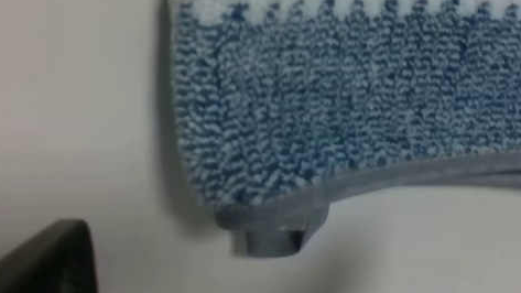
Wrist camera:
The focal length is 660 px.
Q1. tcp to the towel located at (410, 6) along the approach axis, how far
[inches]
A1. 2.4 in.

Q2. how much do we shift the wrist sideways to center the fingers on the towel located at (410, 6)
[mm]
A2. Right by 17 mm.

